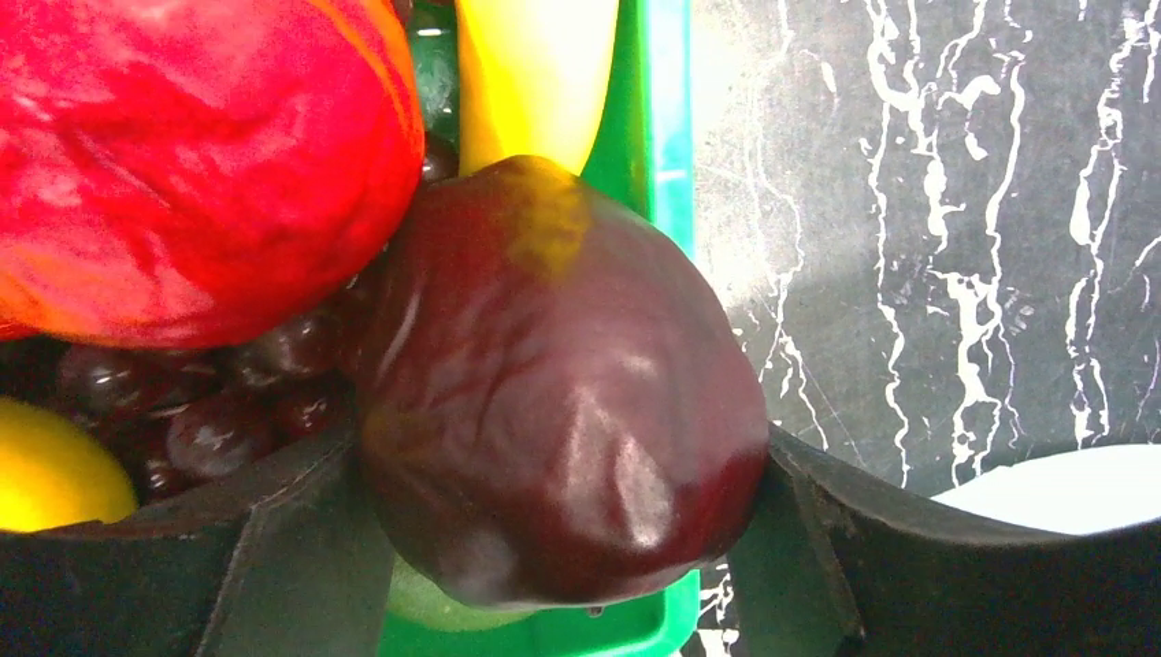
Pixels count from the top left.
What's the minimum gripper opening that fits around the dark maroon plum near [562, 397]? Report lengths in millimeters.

67 millimeters

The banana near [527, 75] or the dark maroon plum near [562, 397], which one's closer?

the dark maroon plum

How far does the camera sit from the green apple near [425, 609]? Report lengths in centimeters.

16.1 centimeters

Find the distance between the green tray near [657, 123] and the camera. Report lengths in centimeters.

13.4 centimeters

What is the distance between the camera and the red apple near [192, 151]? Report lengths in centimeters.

7.2 centimeters

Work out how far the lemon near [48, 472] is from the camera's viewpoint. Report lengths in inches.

4.2 inches

